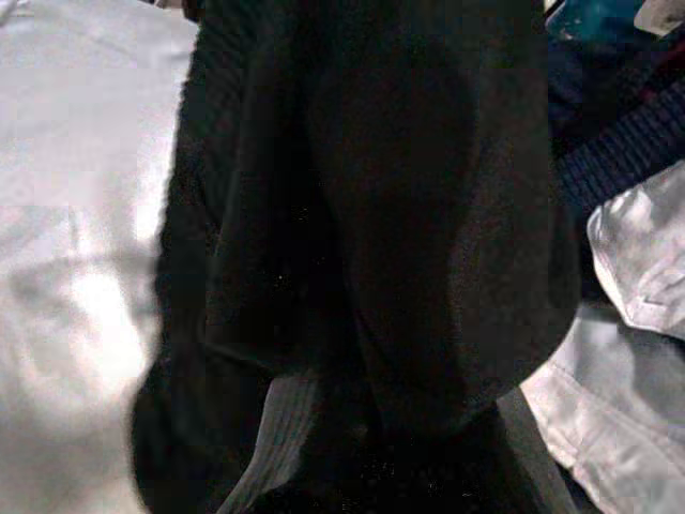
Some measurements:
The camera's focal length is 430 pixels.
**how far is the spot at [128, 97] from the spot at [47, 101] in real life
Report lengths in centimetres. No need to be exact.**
5 cm

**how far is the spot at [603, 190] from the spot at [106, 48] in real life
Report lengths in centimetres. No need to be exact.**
29 cm

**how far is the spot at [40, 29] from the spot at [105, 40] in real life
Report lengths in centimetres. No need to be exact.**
3 cm

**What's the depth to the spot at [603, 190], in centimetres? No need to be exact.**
22 cm

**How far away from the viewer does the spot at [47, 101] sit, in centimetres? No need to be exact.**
24 cm

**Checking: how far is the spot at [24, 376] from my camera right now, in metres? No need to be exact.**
0.31 m

